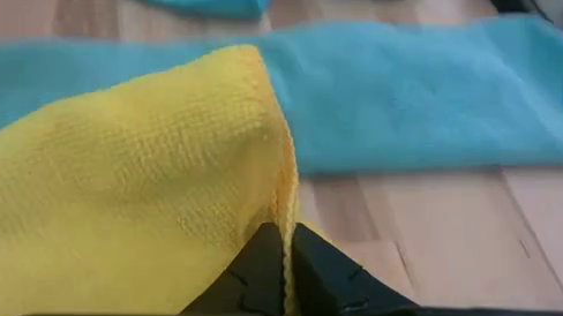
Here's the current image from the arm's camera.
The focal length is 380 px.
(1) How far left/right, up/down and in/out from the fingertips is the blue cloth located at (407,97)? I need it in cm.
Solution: I'd say 8.2 cm to the right, 2.2 cm up and 11.4 cm forward.
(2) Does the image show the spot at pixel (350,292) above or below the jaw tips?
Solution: In the image, the spot at pixel (350,292) is below the jaw tips.
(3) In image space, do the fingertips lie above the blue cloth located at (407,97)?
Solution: No.
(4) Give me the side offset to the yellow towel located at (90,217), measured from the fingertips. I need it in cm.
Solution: Roughly 5.5 cm to the left for the yellow towel.
